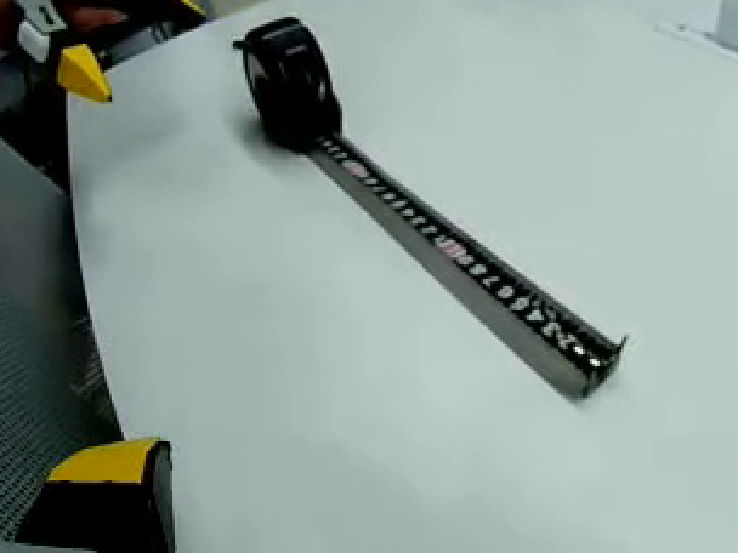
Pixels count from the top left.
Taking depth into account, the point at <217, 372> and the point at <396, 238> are 11.7 cm apart.
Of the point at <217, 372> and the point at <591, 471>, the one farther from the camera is the point at <217, 372>.
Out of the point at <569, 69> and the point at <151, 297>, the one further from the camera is the point at <569, 69>.
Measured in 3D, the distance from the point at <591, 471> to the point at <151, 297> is 24.0 cm.
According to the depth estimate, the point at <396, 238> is 27.4 cm from the camera.
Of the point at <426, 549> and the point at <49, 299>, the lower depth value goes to the point at <426, 549>.
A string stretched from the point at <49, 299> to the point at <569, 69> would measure 43.0 cm.
